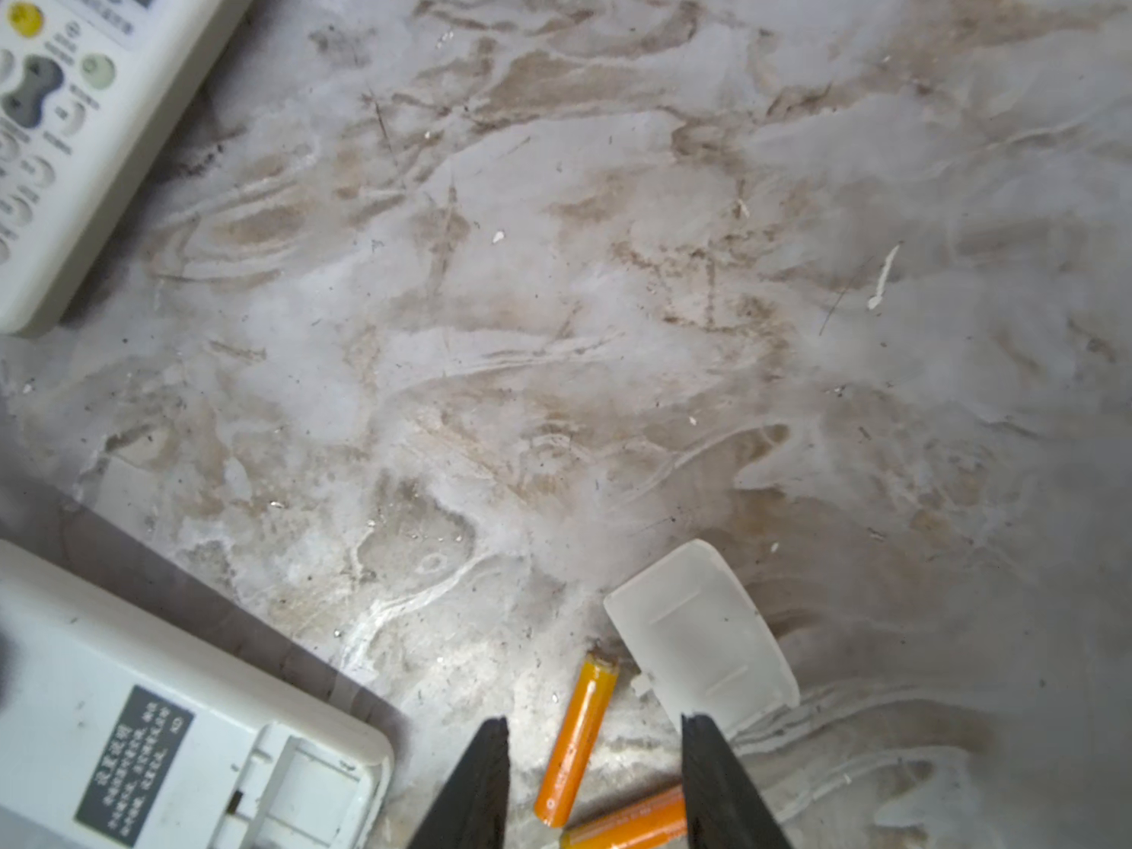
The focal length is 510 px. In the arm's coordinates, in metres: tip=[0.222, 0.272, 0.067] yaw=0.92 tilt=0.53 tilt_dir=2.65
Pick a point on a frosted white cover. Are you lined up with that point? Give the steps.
Frosted white cover: at (700, 633)
Going straight down, the gripper lands at: (607, 658)
Gap right in the picture ≈ 0.027 m
Gap up in the picture ≈ 0.006 m
Picture right, in the arm's axes = (cos(yaw), sin(yaw)) = (cos(0.92), sin(0.92)) = (0.606, 0.796)
Picture up, in the arm's axes = (-sin(yaw), cos(yaw)) = (-0.796, 0.606)
Move = gap right * picture right + gap up * picture up = 0.027 * (0.606, 0.796) + 0.006 * (-0.796, 0.606) = (0.012, 0.025) m
New position = tip + move = (0.222, 0.272) + (0.012, 0.025) = (0.234, 0.297) m
Length of the move = sqrt(0.012^2 + 0.025^2) = 0.028 m
Lined up (within 0.02 m)? 0.028 >= 0.02, so no
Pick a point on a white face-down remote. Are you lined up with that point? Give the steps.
White face-down remote: at (114, 695)
Going straight down, the gripper lands at: (607, 658)
Gap right in the picture ≈ -0.131 m
Gap up in the picture ≈ -0.007 m
Picture right, in the arm's axes = (cos(yaw), sin(yaw)) = (cos(0.92), sin(0.92)) = (0.606, 0.796)
Picture up, in the arm's axes = (-sin(yaw), cos(yaw)) = (-0.796, 0.606)
Move = gap right * picture right + gap up * picture up = -0.131 * (0.606, 0.796) + (-0.007) * (-0.796, 0.606) = (-0.074, -0.109) m
New position = tip + move = (0.222, 0.272) + (-0.074, -0.109) = (0.148, 0.163) m
Length of the move = sqrt((-0.074)^2 + (-0.109)^2) = 0.132 m
Lined up (within 0.02 m)? 0.132 >= 0.02, so no
